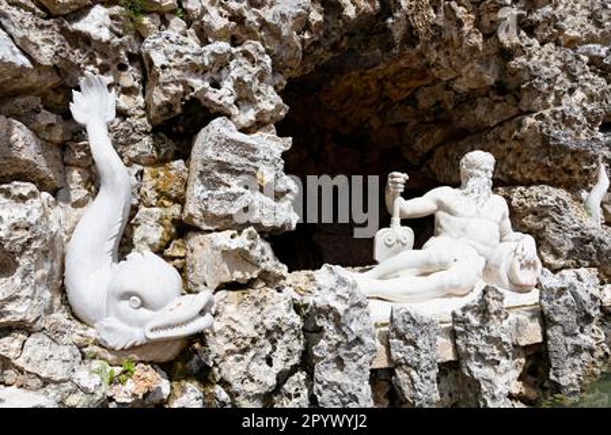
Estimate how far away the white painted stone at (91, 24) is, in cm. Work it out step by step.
Endpoints: (72, 22), (109, 40)
Actual span ≈ 20.6 cm
Span in pixels = sqrt((109 - 72)^2 + (40 - 22)^2) = 41 px
Focal length ≈ 590 px
Distance from the camera = focal length * actual span / span in pixels = 590 * 20.6 / 41 = 296.4 cm
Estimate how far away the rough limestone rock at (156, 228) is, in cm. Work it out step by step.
Endpoints: (131, 219), (179, 219)
Actual span ≈ 24.4 cm
Span in pixels = 179 - 131 = 48 px
Distance from the camera = focal length * actual span / span in pixels = 590 * 24.4 / 48 = 299.9 cm
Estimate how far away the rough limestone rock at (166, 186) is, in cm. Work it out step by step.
Endpoints: (141, 183), (186, 183)
Actual span ≈ 24.0 cm
Span in pixels = 186 - 141 = 45 px
Distance from the camera = focal length * actual span / span in pixels = 590 * 24.0 / 45 = 314.7 cm
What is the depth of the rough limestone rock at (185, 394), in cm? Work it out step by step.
Endpoints: (166, 405), (204, 405)
Actual span ≈ 17.9 cm
Span in pixels = 204 - 166 = 38 px
Distance from the camera = focal length * actual span / span in pixels = 590 * 17.9 / 38 = 277.9 cm
